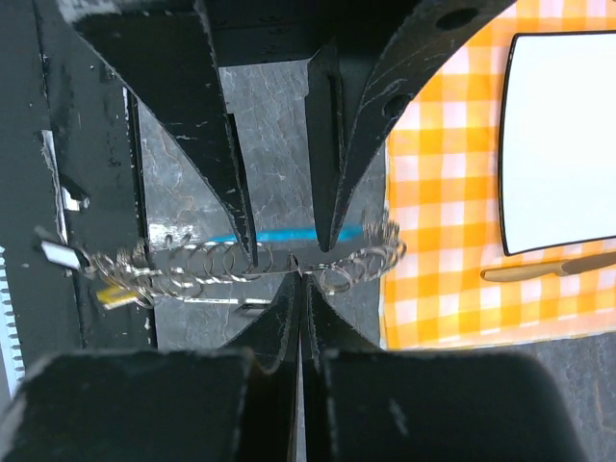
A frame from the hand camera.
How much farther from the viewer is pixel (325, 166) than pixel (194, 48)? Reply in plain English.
Pixel (325, 166) is farther from the camera than pixel (194, 48) by 71mm.
